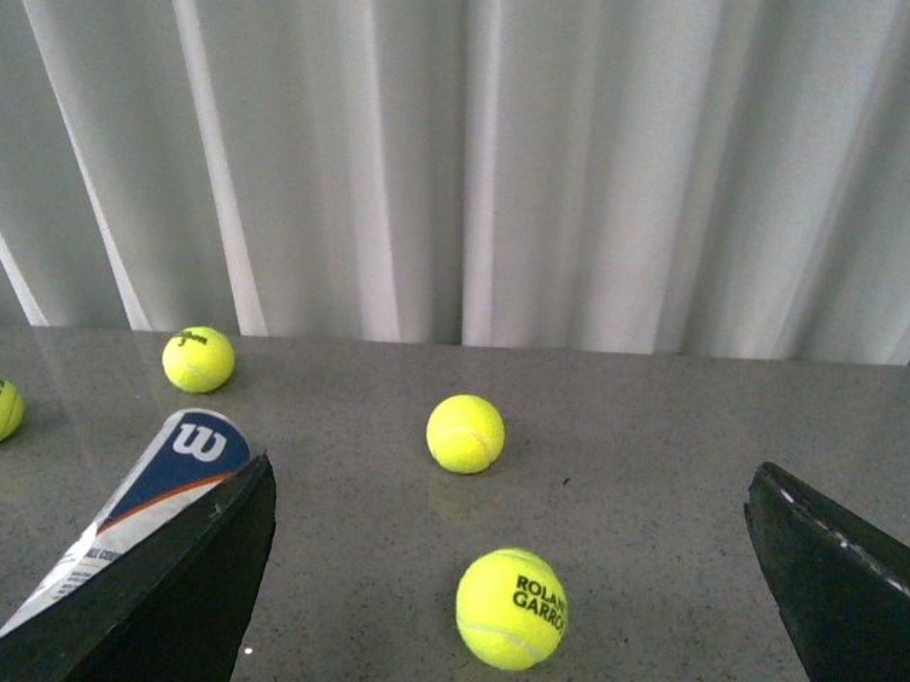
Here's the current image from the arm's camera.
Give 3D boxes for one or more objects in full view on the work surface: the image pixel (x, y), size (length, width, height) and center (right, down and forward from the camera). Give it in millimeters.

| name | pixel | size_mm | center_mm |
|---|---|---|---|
| yellow tennis ball | [512, 608] | [60, 56, 62] | [33, 172, 341] |

